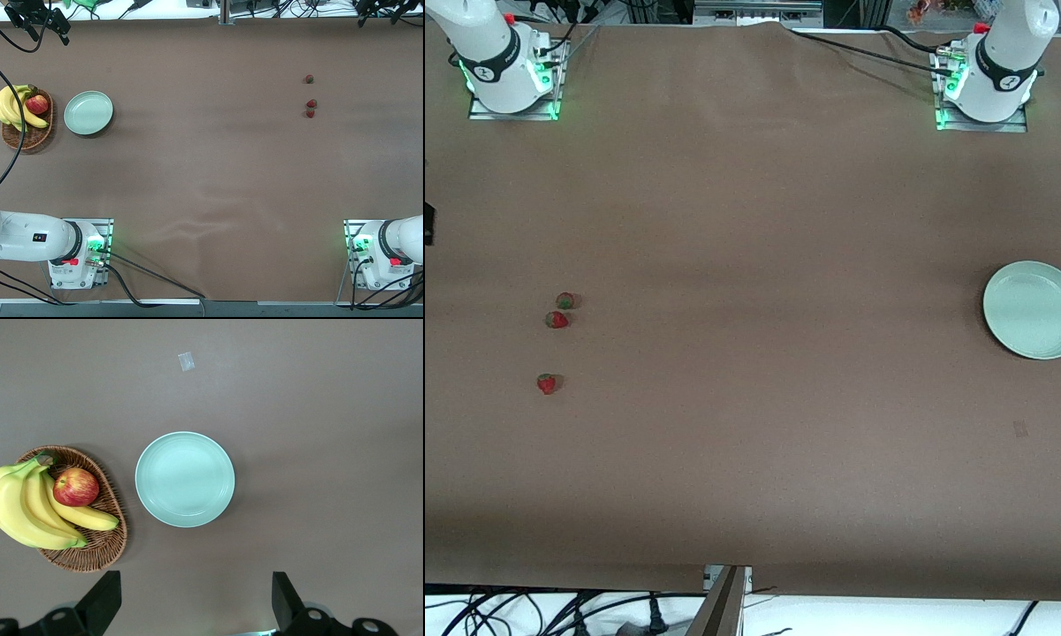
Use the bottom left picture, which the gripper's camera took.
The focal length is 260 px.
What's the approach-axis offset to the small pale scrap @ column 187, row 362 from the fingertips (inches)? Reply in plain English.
In the pointing direction, the distance still to close between the jaws and the small pale scrap @ column 187, row 362 is 13.1 in.

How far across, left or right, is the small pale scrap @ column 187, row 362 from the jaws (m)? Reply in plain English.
The horizontal offset in the image from the tool tip to the small pale scrap @ column 187, row 362 is 0.040 m to the left.

